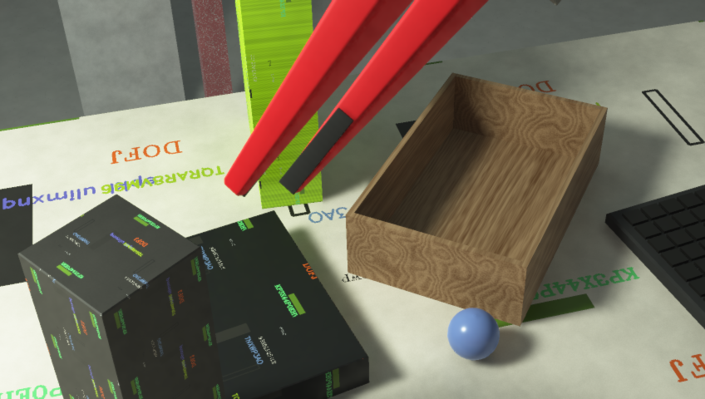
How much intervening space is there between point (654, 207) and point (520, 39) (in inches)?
78.65

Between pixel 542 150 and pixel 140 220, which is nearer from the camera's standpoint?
pixel 140 220

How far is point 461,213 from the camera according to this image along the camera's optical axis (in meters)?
0.911

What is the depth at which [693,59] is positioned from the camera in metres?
1.111

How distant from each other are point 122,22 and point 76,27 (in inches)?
4.12

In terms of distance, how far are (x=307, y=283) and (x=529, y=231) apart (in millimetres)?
214

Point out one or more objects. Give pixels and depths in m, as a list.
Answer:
- ball [473,333]: 0.753 m

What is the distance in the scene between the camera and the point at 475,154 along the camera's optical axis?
98.0cm

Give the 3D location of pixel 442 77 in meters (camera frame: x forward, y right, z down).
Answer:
(1.095, 0.098, -0.132)

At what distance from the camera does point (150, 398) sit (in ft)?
1.869

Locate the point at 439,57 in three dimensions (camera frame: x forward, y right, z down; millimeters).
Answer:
(2758, 238, -388)

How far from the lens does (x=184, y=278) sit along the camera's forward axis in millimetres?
549

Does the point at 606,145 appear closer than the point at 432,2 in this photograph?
No

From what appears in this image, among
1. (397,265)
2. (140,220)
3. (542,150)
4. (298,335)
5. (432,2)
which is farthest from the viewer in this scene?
(542,150)

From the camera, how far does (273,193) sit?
91.7 cm

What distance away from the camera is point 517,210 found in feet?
2.991

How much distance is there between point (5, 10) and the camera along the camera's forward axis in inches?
119.45

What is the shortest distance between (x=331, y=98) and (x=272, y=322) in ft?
1.179
